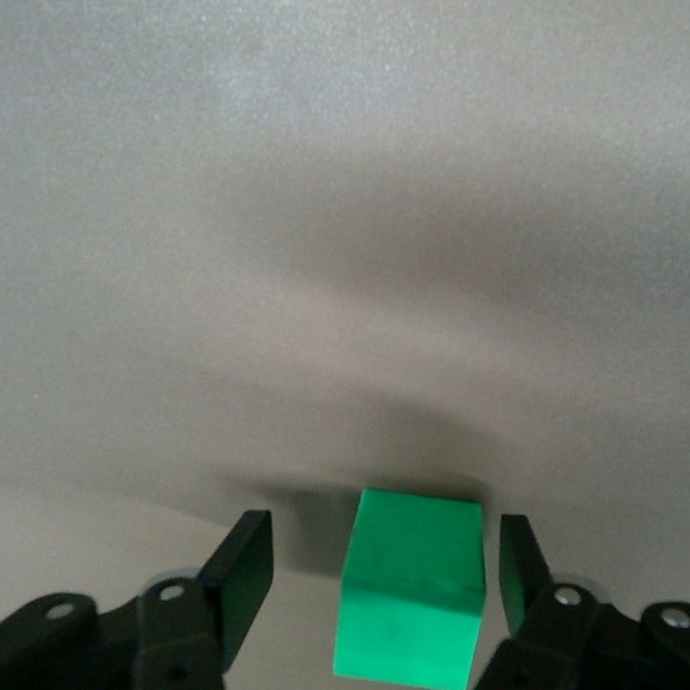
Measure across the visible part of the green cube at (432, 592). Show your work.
Actual size ≈ 3.3 cm
Endpoints: (340, 580), (484, 599)
Size in pixels = √((484 − 340)² + (599 − 580)²) = 145 px
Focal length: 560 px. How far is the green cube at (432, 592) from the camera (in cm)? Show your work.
Distance from the camera = focal length × actual size / size in pixels = 560 × 3.3 / 145 = 12.7 cm
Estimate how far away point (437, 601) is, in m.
0.13
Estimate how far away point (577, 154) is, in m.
0.12
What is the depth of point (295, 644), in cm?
18.0
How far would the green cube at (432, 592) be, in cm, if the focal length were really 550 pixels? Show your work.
Distance from the camera = focal length × actual size / size in pixels = 550 × 3.3 / 145 = 12.5 cm
